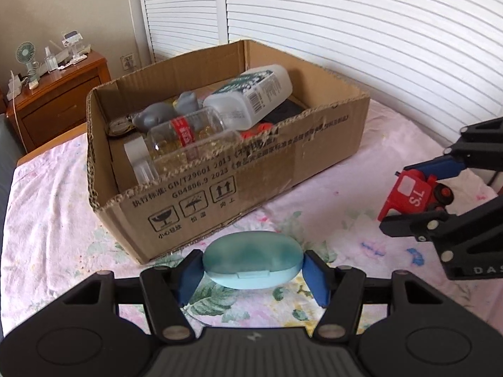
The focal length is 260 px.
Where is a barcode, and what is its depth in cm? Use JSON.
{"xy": [253, 98], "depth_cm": 24.6}
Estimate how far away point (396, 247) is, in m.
0.205
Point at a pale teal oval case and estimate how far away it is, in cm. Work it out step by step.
Pixel: (246, 259)
Opposite edges: (203, 260), (303, 260)
Size in pixels = 303 - 203 = 100 px
Actual size ≈ 5.4 cm
Distance from the camera = focal length * actual size / size in pixels = 260 * 5.4 / 100 = 14.0 cm
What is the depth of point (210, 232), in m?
0.218
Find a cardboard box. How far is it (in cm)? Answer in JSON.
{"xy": [161, 216], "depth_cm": 17.5}
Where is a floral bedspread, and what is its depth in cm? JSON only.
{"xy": [55, 241], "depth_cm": 21.5}
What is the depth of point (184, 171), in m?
0.162
